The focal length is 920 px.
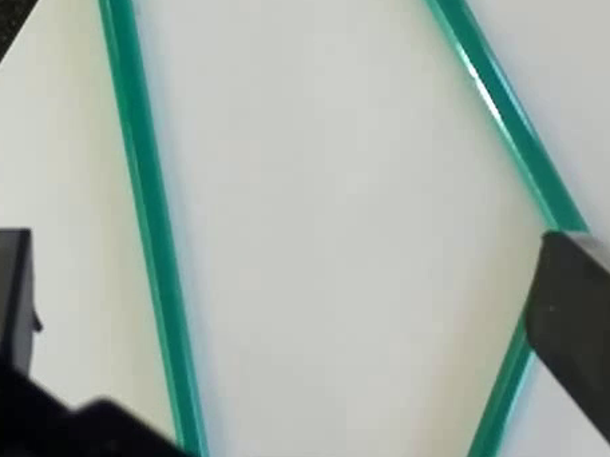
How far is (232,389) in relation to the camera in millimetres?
291

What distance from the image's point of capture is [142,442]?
0.311 feet

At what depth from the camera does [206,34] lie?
250 millimetres

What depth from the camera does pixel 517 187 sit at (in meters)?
0.284

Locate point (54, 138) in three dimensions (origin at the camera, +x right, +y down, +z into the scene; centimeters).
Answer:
(-7.0, -2.5, 25.2)

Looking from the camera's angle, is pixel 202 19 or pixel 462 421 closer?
pixel 202 19

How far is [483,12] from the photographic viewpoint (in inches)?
10.37

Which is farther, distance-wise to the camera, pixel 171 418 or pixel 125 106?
pixel 171 418

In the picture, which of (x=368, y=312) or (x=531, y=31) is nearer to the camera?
(x=531, y=31)

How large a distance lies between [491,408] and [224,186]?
0.358 feet

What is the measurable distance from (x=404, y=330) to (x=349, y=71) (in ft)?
0.271

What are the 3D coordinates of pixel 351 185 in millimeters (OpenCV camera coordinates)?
(12, -13, 274)

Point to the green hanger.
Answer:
[133, 83]

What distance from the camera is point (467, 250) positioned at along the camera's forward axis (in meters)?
0.288

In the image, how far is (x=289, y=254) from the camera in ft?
0.912

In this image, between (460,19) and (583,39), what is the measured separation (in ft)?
0.120

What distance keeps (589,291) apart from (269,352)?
143 millimetres

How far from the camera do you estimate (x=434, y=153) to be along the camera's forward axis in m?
0.275
